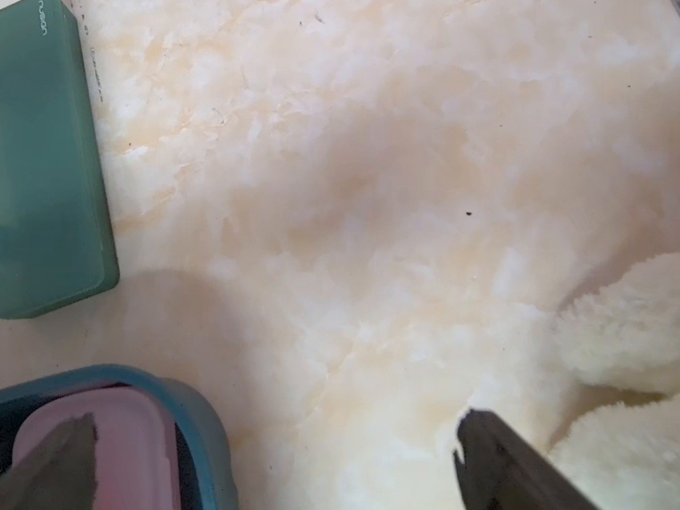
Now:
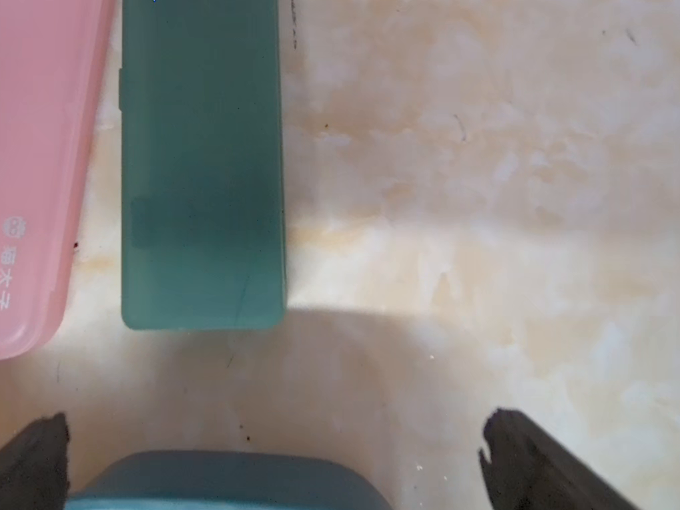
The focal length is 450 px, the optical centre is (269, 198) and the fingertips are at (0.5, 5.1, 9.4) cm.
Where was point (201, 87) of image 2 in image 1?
[28, 142]
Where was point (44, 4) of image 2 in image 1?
out of view
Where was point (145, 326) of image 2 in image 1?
[11, 316]
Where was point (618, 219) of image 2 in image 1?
[338, 139]
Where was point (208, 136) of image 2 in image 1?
[37, 172]
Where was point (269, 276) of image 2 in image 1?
[89, 251]
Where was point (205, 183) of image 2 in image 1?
[39, 203]
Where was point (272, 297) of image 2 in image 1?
[92, 265]
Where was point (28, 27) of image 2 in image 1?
out of view
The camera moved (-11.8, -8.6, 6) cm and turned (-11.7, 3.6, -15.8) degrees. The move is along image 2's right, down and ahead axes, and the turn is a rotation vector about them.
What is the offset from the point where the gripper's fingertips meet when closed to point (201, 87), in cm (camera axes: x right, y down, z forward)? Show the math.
In image 1: (28, 142)
Lens distortion: small
Corrected for the turn = (28, 142) rotated by (11.7, -3.6, 15.8) degrees = (14, -34)
Disparity in x = 14 - 201 = -187 px
Pixels from centre = 14 - 269 = -255 px
Depth = (focal length · move right - pixels from centre · move ahead) / disparity = (450 · (-11.8) - (-255) · 6) / (-187) = (-5310 - (-1530)) / (-187) = -3780 / (-187) = 20.2 cm
Right of the camera ≈ -3.1 cm
Down from the camera ≈ -4.7 cm
Offset = (right, down, depth) - fingertips = (-3.1, -4.7, 20.2) - (0.5, 5.1, 9.4) = (-3.6, -9.8, 10.8) cm
Between the fingers? no
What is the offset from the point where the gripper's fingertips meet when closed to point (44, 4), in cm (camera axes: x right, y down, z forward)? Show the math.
In image 1: out of view, so can't triangulate
Depth ≈ 21.9 cm
Right of the camera ≈ -11.0 cm
Down from the camera ≈ -8.8 cm
Offset = (right, down, depth) - fingertips = (-11.0, -8.8, 21.9) - (0.5, 5.1, 9.4) = (-11.5, -13.9, 12.5) cm
Between the fingers? no
